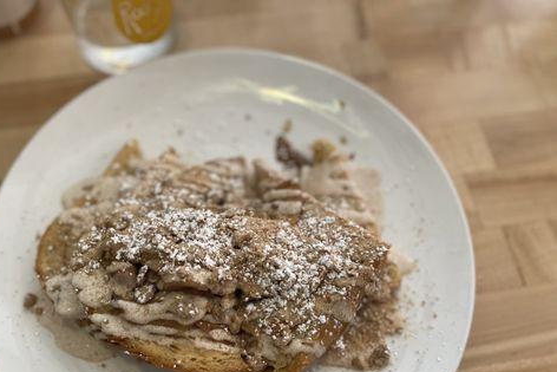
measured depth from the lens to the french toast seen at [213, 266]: 19.7 inches
